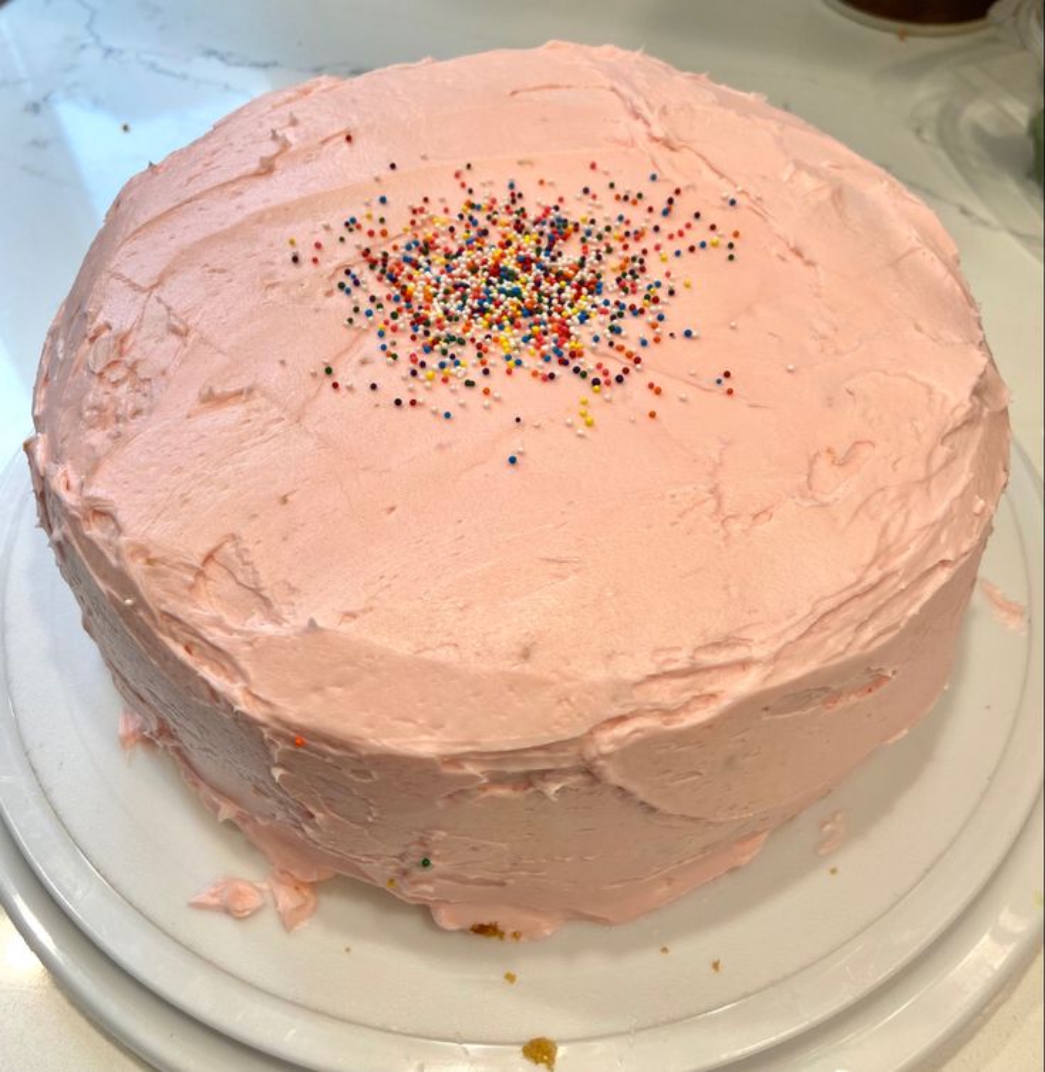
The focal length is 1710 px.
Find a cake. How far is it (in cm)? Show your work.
Pixel: (518, 476)
Opposite edges: (34, 469), (1001, 484)
Size in pixels = √((1001 − 34)² + (484 − 469)²) = 967 px
Physical size ≈ 23.5 cm
Distance = focal length × physical size / size in pixels = 1710 × 23.5 / 967 = 41.6 cm
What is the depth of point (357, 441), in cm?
40.7
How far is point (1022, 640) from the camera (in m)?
0.512
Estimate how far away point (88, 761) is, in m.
0.472
